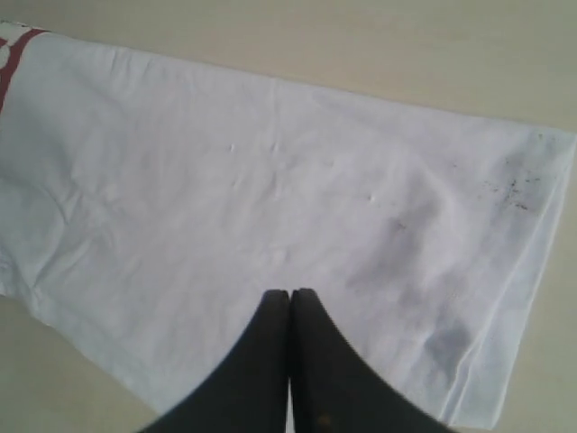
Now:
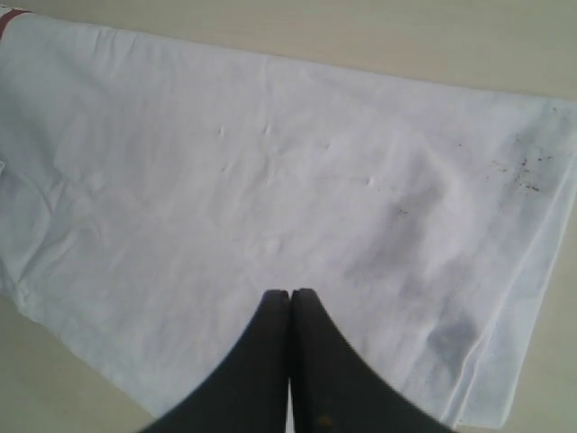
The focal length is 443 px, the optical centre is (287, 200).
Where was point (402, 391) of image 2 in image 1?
[400, 394]
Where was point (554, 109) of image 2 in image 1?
[541, 135]
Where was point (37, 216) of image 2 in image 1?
[52, 225]
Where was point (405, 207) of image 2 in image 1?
[404, 222]
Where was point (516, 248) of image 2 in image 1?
[505, 262]
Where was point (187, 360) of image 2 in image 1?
[195, 364]
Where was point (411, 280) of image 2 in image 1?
[409, 290]
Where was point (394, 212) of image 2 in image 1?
[394, 227]
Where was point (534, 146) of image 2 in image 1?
[522, 168]
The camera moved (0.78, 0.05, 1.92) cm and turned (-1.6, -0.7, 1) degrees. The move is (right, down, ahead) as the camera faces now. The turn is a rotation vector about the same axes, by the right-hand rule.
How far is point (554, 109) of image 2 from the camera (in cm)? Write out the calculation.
Match in image 1: (541, 135)
Lens distortion: small
With the camera's turn undone = (541, 135) rotated by (1.6, 0.7, -1) degrees = (548, 117)
Parallax in y = 117 - 109 = 8 px, too small to triangulate
Estimated depth: about 22.6 cm
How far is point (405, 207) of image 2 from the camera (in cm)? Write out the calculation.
Match in image 1: (404, 222)
Lens distortion: small
With the camera's turn undone = (404, 222) rotated by (1.6, 0.7, -1) degrees = (410, 208)
Parallax in x = 410 - 405 = 5 px, too small to triangulate
Estimated depth: about 24.9 cm
